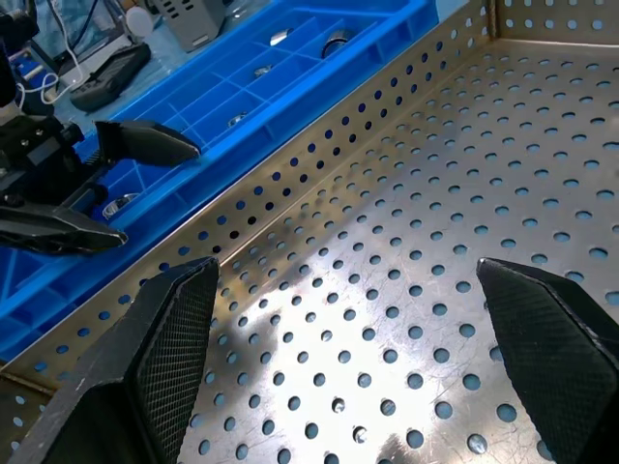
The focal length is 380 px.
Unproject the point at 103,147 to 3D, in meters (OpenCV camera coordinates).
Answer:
(-0.121, -0.053, 0.225)

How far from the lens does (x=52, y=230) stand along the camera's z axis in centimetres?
16.9

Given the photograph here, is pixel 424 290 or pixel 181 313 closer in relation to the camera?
pixel 181 313

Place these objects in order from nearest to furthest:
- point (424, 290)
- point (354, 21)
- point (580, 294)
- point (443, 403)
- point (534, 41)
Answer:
point (580, 294), point (443, 403), point (424, 290), point (534, 41), point (354, 21)

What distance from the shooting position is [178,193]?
227 millimetres

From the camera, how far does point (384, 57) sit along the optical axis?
0.25 m

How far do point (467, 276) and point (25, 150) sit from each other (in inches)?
9.01

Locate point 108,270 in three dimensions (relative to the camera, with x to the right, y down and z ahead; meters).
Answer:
(-0.117, 0.021, 0.224)

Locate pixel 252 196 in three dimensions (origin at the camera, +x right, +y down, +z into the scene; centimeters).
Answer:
(-3.3, -2.4, 23.9)

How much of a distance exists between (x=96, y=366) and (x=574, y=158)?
0.734 feet

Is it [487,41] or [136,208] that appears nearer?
[136,208]

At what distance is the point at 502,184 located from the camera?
200 millimetres

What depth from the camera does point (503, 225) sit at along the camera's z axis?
18.4 cm

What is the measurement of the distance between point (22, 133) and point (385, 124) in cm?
21.8

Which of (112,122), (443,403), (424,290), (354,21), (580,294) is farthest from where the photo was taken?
(354,21)

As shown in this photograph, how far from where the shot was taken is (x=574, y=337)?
66 millimetres

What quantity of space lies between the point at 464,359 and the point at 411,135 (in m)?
0.16

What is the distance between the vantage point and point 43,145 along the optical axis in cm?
19.9

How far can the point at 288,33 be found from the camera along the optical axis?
41.1 cm

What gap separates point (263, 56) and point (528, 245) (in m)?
0.31

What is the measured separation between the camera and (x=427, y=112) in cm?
26.3

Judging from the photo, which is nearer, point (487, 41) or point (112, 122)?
point (112, 122)

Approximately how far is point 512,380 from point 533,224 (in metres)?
0.12
